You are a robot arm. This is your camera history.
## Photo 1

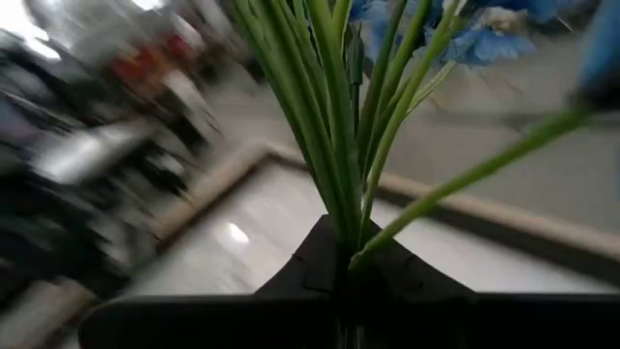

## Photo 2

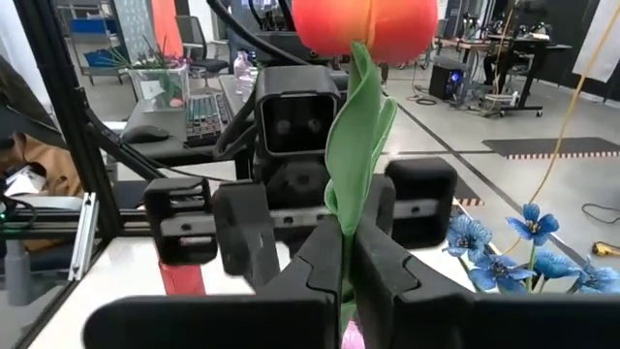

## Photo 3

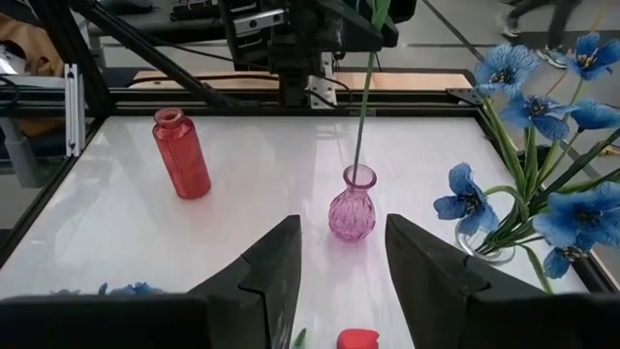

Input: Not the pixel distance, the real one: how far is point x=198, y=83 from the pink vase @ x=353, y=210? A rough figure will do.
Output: Approx. 0.4 m
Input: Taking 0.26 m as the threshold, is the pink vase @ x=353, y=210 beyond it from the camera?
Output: Yes
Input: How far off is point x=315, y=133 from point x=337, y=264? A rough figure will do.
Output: Approx. 0.3 m
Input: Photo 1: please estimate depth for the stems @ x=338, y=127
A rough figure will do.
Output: Approx. 0.1 m
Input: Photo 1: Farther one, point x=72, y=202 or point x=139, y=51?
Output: Point x=139, y=51
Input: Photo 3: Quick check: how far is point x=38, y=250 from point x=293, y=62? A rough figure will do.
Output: Approx. 0.5 m
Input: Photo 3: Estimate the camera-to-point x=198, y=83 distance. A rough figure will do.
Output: Approx. 0.6 m
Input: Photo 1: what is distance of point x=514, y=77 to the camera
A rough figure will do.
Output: Approx. 2.0 m
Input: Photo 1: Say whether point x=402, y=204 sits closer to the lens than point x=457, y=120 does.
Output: Yes
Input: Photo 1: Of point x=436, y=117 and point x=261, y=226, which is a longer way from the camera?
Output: Point x=436, y=117
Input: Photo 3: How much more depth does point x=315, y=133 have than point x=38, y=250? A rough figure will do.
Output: Approx. 0.2 m
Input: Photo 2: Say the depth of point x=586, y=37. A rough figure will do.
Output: Approx. 4.1 m
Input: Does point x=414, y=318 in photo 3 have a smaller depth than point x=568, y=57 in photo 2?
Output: Yes
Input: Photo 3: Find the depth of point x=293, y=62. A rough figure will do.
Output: Approx. 0.5 m
